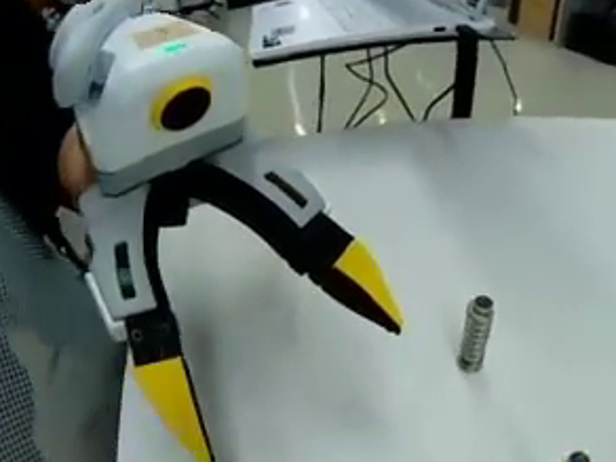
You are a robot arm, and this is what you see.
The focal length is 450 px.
Prompt: Tell me the distance between the surface at (129,197) and the surface at (465,397). Report lengths in cm.
Response: Around 21.9 cm.

Prompt: What's the distance between the surface at (526,148) and the surface at (557,444)? Report lengths in cm.
Response: Around 39.4 cm.

Prompt: What's the camera's distance to the surface at (526,148)? Report lengths in cm.
Response: Around 50.2 cm.

Prompt: I'd like to know the distance between the surface at (268,209) and the surface at (197,258). Report lengths in cm.
Response: Around 18.8 cm.

Prompt: Need depth of the surface at (557,444) from the camera. Report lengths in cm.
Response: Around 20.8 cm.

Prompt: Determine whether the surface at (129,197) or the surface at (197,258) is closer to the camera.
Response: The surface at (129,197).

Prompt: i need the depth for the surface at (268,209)
Report lengths in cm.
Response: Around 22.3 cm.

